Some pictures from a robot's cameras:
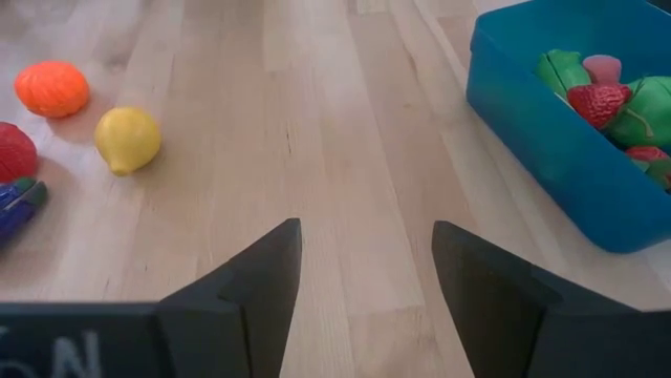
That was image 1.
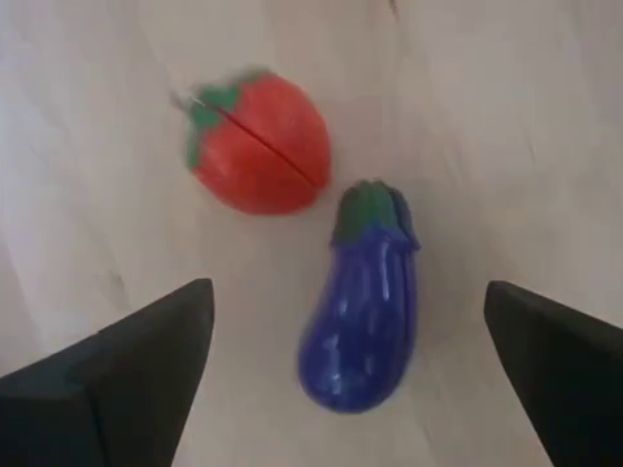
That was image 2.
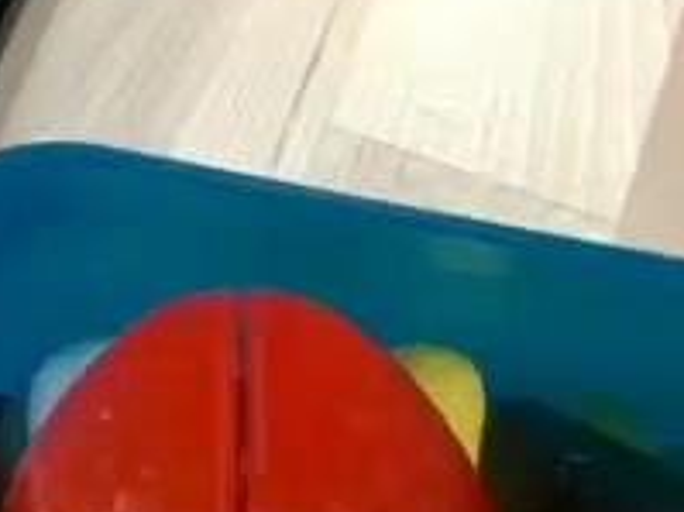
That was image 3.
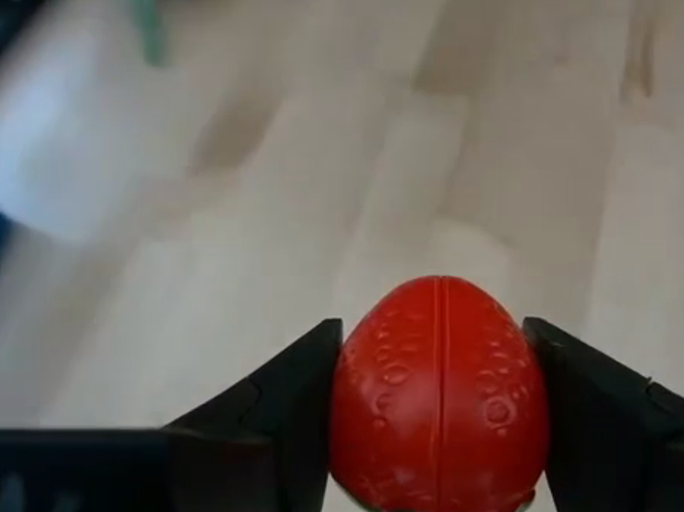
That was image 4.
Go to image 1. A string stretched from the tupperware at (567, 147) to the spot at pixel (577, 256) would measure 0.07 m.
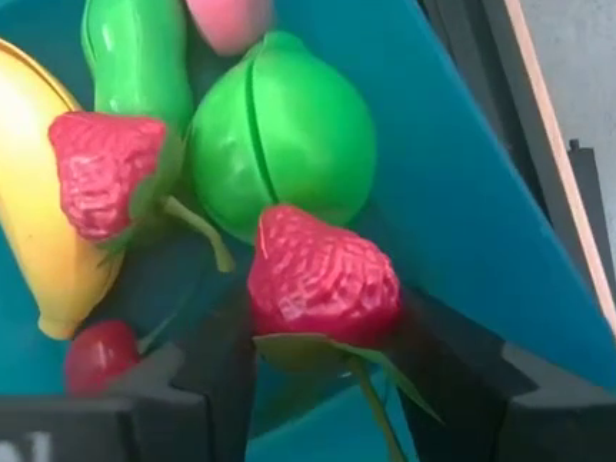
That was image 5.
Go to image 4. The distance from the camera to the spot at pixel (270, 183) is 0.33 m.
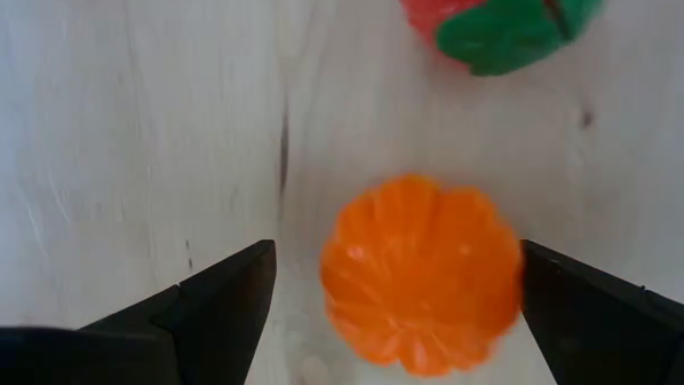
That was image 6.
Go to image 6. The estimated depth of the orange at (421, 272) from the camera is 0.08 m.
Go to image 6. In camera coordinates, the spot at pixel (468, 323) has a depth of 0.08 m.
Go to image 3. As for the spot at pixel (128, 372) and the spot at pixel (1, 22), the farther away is the spot at pixel (1, 22).
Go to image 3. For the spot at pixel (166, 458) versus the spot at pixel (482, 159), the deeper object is the spot at pixel (482, 159).
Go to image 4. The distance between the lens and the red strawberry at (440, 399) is 0.07 m.
